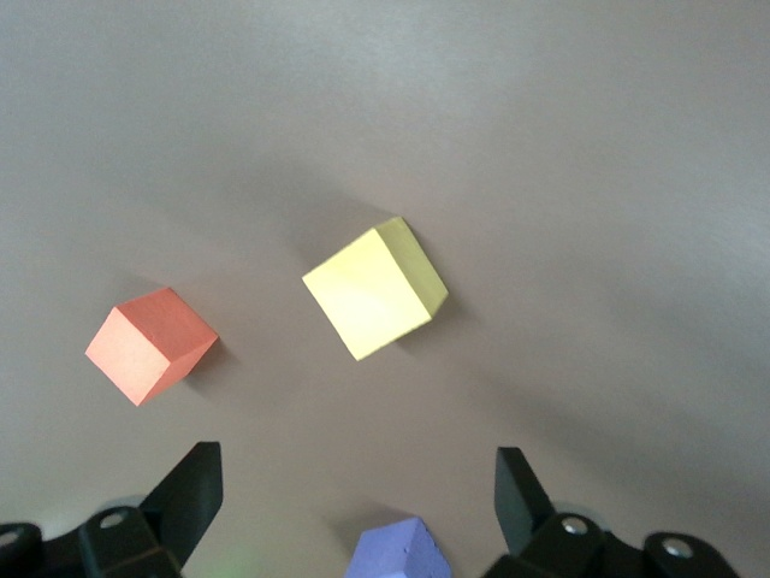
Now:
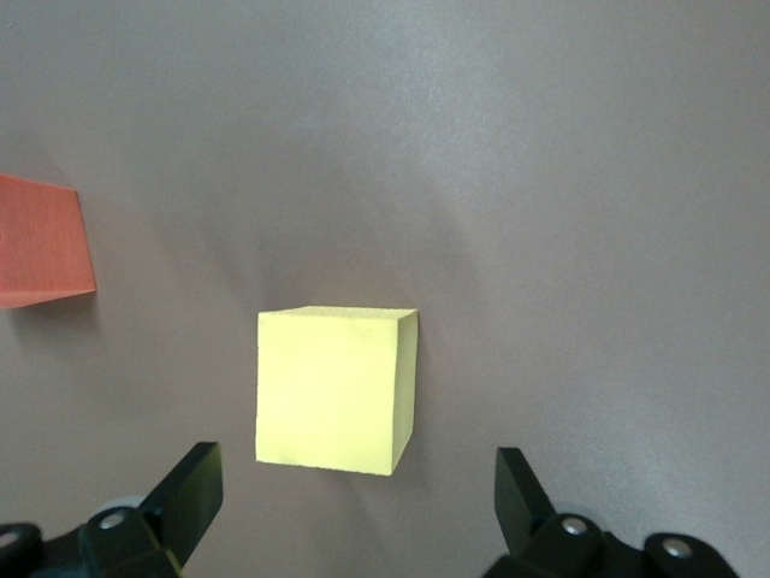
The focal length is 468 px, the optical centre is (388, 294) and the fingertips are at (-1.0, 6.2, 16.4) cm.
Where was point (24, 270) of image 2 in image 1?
[174, 345]
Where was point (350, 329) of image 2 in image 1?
[354, 251]
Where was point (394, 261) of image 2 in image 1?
[367, 196]
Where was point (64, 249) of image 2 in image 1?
[185, 322]
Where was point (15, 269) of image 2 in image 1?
[169, 347]
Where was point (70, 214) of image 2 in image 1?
[175, 301]
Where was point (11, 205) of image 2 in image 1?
[144, 315]
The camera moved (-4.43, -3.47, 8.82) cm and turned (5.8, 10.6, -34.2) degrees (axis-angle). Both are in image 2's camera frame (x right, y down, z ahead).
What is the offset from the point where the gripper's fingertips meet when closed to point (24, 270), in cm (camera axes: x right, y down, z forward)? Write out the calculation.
In image 1: (174, 345)
Lens distortion: small
With the camera's turn undone = (174, 345) rotated by (-5.8, -10.6, 34.2) degrees = (58, 227)
Disparity in y = 227 - 270 = -43 px
Pixels from centre = 227 - 294 = -67 px
Depth = (focal length × move down - pixels from centre × move ahead) / disparity = (468 × (-3.47) - (-67) × 8.82) / (-43) = (-1623.96 - (-590.94)) / (-43) = -1033.02 / (-43) = 24.0 cm
Right of the camera ≈ -18.9 cm
Down from the camera ≈ -1.2 cm
From the fingertips = (right, down, depth) - fingertips = (-18.9, -1.2, 24.0) - (-1.0, 6.2, 16.4) = (-17.9, -7.4, 7.6) cm
Is that point where the fingertips would close? no
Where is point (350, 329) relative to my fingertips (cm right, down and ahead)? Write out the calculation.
In image 1: (354, 251)
Lens distortion: small
With the camera's turn undone = (354, 251) rotated by (-5.8, -10.6, 34.2) degrees = (288, 258)
Disparity in y = 258 - 329 = -71 px
Pixels from centre = 258 - 294 = -36 px
Depth = (focal length × move down - pixels from centre × move ahead) / disparity = (468 × (-3.47) - (-36) × 8.82) / (-71) = (-1623.96 - (-317.52)) / (-71) = -1306.44 / (-71) = 18.4 cm
Right of the camera = (x - centre x) × depth / focal length = (350 - 388) × 18.4 / 468 = -1.5 cm
Down from the camera = (y - centre y) × depth / focal length = (329 - 294) × 18.4 / 468 = 1.4 cm
From the fingertips = (right, down, depth) - fingertips = (-1.5, 1.4, 18.4) - (-1.0, 6.2, 16.4) = (-0.5, -4.8, 2.0) cm
Is that point where the fingertips would close? no
